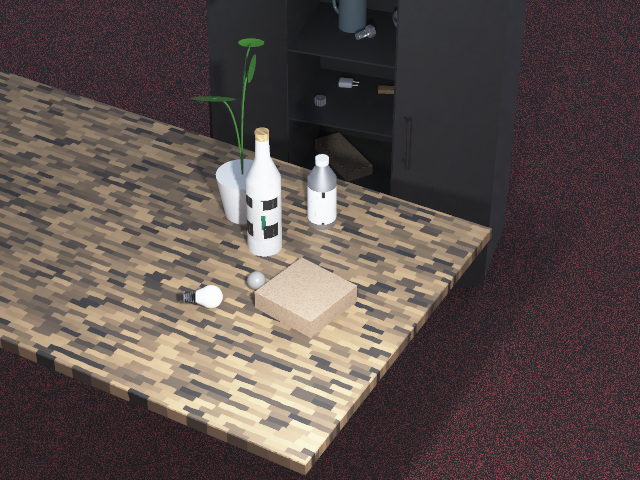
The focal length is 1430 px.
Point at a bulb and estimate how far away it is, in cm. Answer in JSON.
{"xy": [205, 296], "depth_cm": 297.3}
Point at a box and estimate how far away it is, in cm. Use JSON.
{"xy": [306, 297], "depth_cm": 296.2}
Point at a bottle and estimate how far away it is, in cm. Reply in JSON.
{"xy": [321, 195], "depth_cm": 316.5}
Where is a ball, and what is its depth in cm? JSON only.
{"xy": [256, 280], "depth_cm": 302.6}
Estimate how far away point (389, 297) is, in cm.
303.4
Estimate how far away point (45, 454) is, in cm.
365.9
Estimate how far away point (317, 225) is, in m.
3.217
